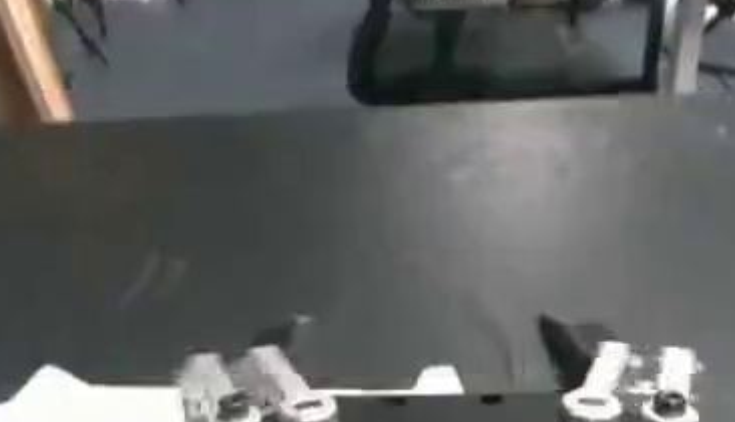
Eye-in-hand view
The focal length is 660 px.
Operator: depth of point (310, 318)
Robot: 32.5 centimeters from the camera.
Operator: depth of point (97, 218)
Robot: 42.4 centimeters from the camera.
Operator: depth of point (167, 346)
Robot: 31.7 centimeters from the camera.
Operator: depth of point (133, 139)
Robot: 52.3 centimeters from the camera.
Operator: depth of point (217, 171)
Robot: 46.2 centimeters from the camera.
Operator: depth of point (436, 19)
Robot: 136.4 centimeters from the camera.
